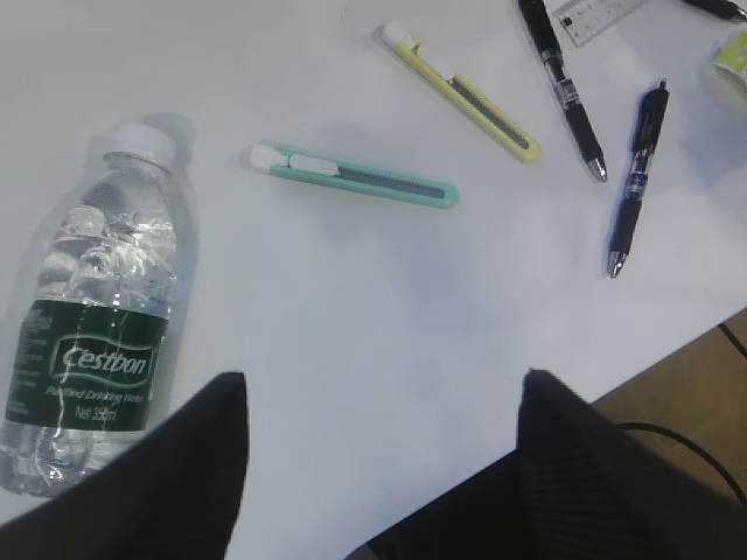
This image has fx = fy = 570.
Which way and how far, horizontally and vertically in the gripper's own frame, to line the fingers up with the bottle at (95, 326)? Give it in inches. 5.0 in to the left, 1.8 in down
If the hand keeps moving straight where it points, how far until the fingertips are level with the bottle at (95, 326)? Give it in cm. around 12.7 cm
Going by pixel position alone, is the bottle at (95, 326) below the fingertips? no
